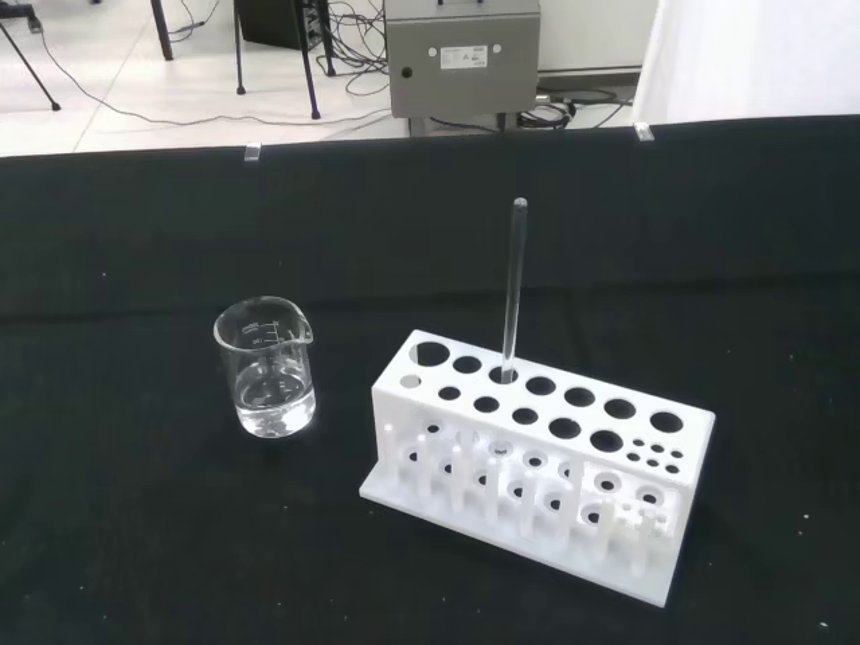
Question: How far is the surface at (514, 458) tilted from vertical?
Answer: Approximately 15 degrees

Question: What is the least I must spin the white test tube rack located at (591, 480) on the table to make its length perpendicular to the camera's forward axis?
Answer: Approximately 26 degrees

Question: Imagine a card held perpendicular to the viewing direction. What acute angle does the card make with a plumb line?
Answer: Approximately 40 degrees

